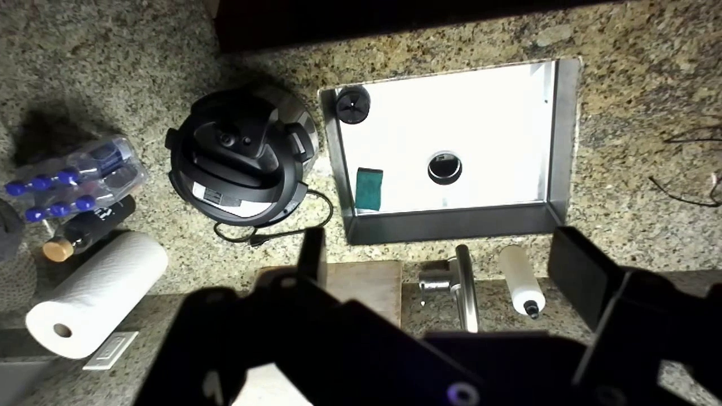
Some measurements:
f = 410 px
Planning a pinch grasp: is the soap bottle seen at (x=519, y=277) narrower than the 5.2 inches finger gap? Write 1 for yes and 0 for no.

1

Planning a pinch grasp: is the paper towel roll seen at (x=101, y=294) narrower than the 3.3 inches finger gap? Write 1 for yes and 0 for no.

0

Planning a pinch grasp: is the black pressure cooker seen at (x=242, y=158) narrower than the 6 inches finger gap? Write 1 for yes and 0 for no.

0

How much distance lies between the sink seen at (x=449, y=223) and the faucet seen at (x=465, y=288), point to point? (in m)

0.403 metres

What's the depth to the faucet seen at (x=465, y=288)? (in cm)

69.1 centimetres

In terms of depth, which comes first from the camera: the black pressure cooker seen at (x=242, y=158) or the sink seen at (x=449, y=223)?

the black pressure cooker

